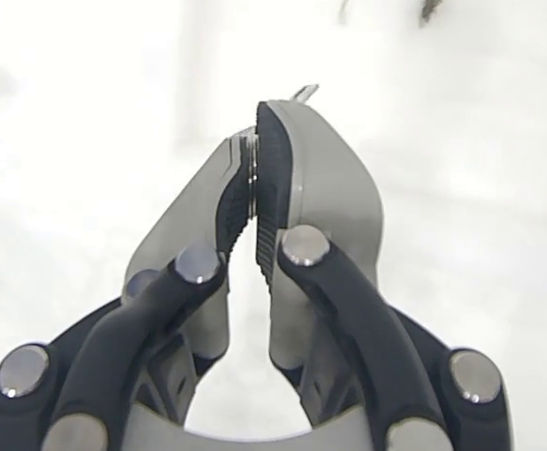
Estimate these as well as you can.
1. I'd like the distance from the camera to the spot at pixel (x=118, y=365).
2.8 inches.
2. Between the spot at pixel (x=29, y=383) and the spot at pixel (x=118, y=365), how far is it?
0.6 inches.
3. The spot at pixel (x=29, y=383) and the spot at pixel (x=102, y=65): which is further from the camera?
The spot at pixel (x=102, y=65).
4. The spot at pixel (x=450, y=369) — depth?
3.1 inches.
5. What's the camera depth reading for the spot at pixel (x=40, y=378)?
2.9 inches.
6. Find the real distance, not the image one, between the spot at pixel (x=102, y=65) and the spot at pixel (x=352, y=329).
9.2 inches.
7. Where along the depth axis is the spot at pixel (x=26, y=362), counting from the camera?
3.0 inches.
